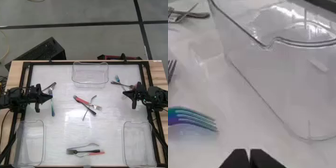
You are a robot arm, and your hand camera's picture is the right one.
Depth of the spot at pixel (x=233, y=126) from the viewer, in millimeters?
Approximately 310mm.
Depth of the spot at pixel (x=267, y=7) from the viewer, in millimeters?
Approximately 557mm.
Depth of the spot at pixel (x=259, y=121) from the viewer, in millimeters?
Approximately 311mm.
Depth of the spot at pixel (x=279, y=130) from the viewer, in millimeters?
Approximately 298mm.
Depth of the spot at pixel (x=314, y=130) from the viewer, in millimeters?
Approximately 282mm.
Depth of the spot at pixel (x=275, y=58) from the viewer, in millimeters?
Approximately 262mm.
